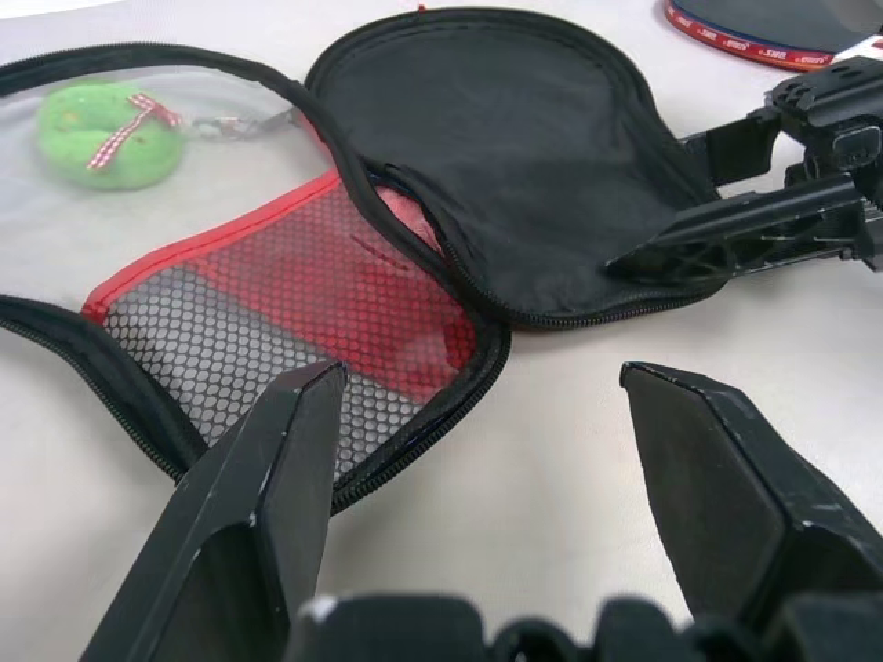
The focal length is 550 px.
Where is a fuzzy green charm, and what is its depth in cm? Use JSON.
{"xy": [77, 117], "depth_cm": 25.4}
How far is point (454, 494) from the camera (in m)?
0.154
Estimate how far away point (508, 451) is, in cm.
16.3
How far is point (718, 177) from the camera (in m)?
0.240
